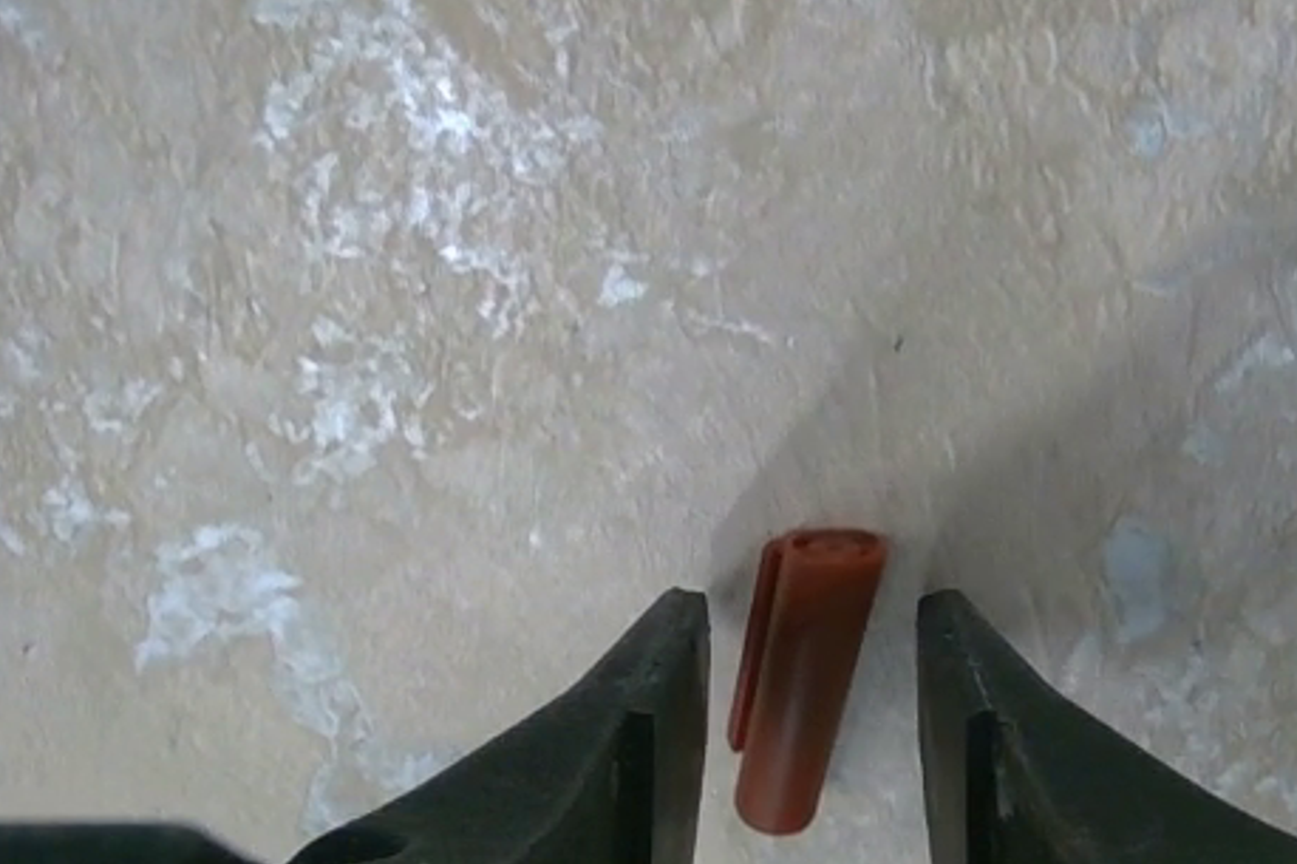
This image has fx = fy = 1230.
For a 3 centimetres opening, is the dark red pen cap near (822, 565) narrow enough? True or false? True.
